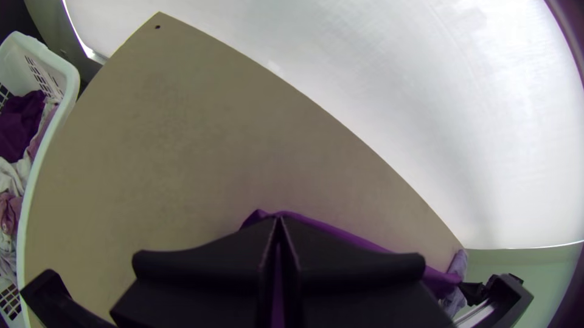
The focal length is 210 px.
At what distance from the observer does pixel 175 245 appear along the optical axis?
0.606ft

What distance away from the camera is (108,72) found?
0.168 m

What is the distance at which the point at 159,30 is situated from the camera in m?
0.197

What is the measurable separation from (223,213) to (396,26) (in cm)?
26.8

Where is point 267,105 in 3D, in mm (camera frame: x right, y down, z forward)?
(-12, -76, 245)

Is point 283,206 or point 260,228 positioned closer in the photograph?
point 260,228

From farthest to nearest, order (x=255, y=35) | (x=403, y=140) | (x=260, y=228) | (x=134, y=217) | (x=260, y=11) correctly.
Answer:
(x=403, y=140)
(x=255, y=35)
(x=260, y=11)
(x=134, y=217)
(x=260, y=228)

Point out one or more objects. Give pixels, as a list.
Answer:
- shirt (340,234)

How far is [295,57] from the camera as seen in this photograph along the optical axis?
0.821ft

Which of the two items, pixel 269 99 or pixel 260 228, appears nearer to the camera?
pixel 260 228

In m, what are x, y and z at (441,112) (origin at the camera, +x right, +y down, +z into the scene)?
(0.226, -0.076, 0.215)

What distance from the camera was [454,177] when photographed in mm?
314

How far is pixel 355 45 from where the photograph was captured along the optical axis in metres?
0.198

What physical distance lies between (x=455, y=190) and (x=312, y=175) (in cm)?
37.8

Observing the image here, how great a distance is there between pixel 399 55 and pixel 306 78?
135 mm

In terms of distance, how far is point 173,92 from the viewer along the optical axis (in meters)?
0.201

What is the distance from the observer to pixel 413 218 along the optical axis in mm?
348

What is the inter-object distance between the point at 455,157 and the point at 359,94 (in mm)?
216
